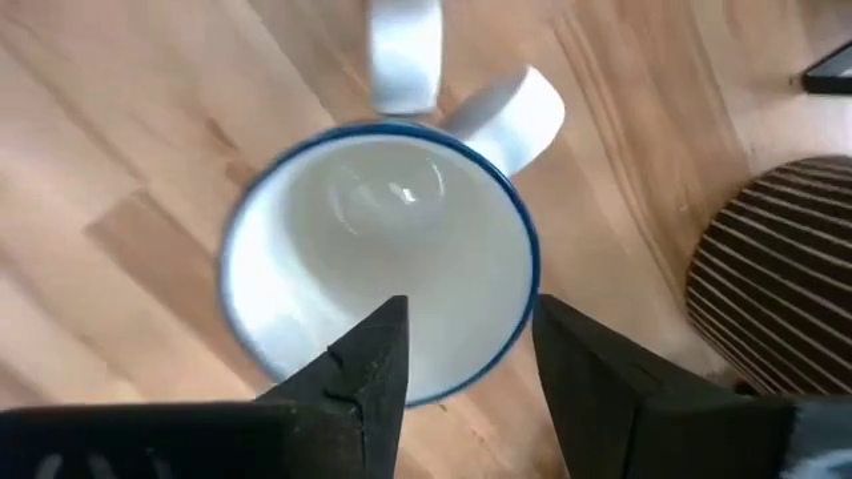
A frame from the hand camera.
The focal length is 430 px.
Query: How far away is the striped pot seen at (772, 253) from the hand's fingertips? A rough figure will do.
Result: 0.17 m
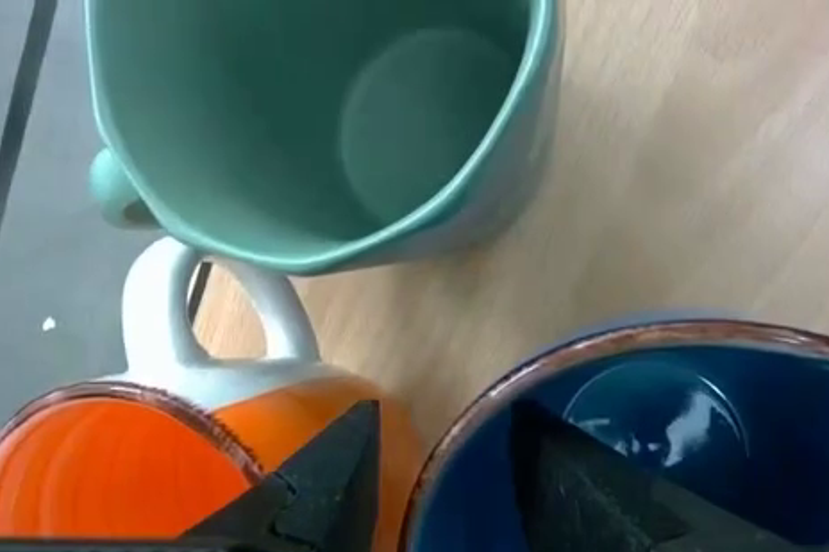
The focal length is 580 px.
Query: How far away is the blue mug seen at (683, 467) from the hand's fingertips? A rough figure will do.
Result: 0.09 m
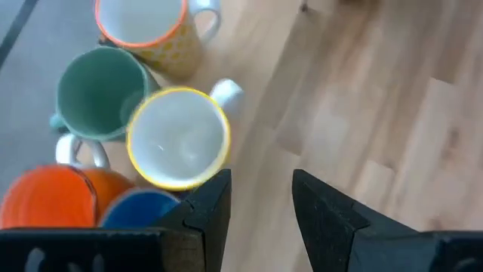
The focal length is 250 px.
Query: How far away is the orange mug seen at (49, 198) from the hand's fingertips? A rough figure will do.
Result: 0.21 m
